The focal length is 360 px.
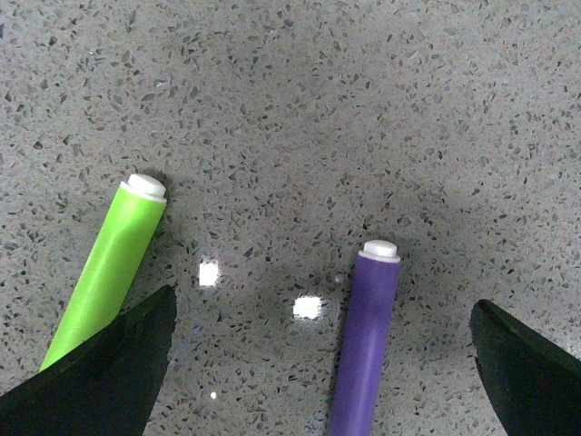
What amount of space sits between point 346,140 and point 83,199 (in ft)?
0.301

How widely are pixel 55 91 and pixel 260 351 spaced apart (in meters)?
0.111

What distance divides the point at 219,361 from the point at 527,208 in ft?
0.428

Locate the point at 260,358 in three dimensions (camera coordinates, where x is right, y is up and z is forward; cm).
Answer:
(-1.1, -4.8, 12.9)

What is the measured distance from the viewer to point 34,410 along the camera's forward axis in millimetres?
58

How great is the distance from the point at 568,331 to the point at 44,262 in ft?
0.646

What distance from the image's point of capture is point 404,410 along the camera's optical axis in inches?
5.39

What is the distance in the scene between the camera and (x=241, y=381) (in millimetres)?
128

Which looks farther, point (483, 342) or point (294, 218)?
point (294, 218)

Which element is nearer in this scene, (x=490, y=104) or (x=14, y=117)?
(x=14, y=117)

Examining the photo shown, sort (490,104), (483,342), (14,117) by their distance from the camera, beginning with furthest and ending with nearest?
(490,104)
(14,117)
(483,342)

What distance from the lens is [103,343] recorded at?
0.074m

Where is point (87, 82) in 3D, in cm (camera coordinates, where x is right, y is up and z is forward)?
(-6.7, 4.7, 11.8)

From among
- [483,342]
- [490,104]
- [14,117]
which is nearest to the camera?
[483,342]

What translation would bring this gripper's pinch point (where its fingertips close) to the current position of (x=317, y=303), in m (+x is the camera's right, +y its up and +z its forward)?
(0.001, -0.008, 0.029)

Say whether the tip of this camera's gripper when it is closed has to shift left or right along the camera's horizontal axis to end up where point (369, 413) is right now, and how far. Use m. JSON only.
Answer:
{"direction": "right", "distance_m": 0.019}

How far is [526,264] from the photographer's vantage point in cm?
14.1

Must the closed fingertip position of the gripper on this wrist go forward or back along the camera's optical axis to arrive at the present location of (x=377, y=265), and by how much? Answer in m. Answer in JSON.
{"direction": "forward", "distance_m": 0.022}

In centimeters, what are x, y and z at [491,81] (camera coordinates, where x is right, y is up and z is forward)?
(7.7, 5.4, 13.7)

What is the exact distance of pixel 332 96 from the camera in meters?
0.129

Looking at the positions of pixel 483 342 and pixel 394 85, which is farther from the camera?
pixel 394 85

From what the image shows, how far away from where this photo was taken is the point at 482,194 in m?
0.138

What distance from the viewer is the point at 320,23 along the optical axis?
128 millimetres

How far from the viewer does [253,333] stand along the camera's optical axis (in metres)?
0.128

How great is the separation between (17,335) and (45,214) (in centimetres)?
4.1

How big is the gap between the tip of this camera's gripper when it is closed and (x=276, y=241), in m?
0.033

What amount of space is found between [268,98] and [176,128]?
0.108ft
